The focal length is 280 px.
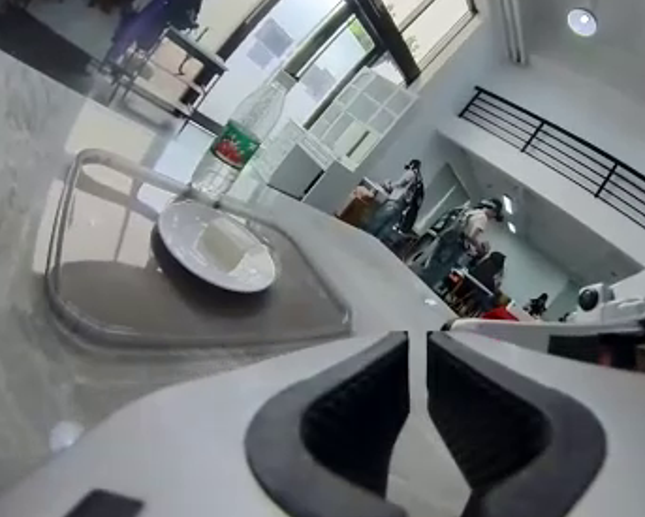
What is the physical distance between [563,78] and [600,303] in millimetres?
6222

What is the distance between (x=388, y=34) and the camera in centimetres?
314.3

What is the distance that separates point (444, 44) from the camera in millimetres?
3632

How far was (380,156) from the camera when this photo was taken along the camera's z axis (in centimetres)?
308.5

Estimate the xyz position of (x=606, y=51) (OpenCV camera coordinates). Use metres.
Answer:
(5.077, -3.695, 2.534)

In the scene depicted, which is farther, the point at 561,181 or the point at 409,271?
the point at 561,181

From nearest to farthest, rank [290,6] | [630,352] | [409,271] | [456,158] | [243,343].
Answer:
[630,352] < [243,343] < [409,271] < [290,6] < [456,158]

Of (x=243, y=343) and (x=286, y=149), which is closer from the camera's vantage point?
(x=243, y=343)

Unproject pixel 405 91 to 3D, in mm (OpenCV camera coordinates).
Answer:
(861, -1896, 2749)

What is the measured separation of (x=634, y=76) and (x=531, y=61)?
2139 mm

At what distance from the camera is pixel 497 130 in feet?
13.572

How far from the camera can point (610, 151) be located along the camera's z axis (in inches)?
110.35

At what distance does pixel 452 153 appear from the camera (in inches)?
213.05

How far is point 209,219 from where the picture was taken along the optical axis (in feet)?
1.318

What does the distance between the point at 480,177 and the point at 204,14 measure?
5966 millimetres

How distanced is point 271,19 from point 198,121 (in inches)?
56.32

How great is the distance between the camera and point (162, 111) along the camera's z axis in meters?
2.725

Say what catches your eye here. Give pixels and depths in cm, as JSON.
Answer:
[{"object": "plate", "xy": [194, 256], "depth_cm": 32.4}]
